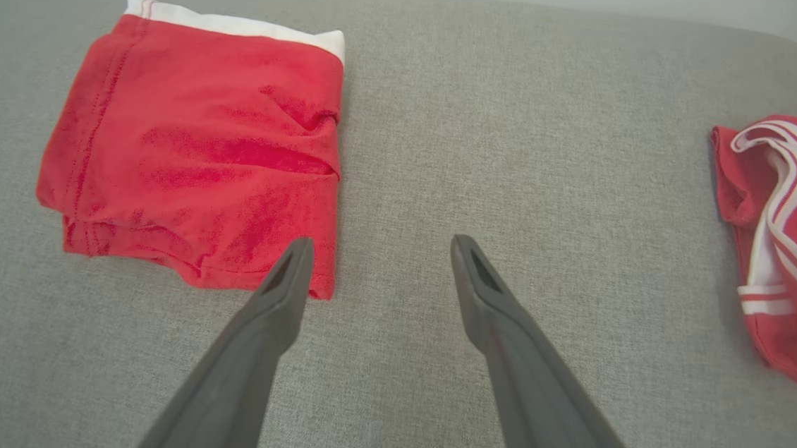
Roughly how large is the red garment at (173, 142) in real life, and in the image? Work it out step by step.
Real size ≈ 16.0 cm
Opposite edges: (58, 122), (339, 171)
Size in the image = √((339 - 58)² + (171 - 122)²) = 285 px
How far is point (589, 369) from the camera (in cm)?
18.8
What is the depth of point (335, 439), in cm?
18.1
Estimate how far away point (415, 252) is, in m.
0.21
